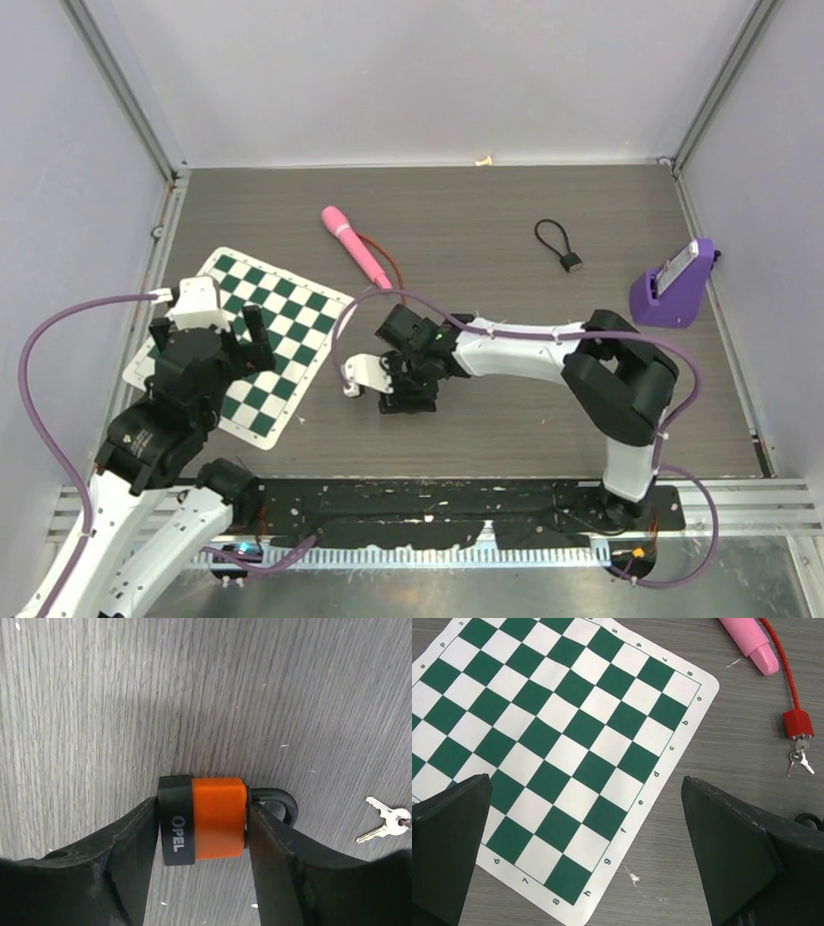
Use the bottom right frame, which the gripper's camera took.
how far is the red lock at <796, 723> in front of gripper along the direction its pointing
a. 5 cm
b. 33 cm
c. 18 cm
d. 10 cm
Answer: c.
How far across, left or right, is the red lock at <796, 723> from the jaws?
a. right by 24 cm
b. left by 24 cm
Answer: a.
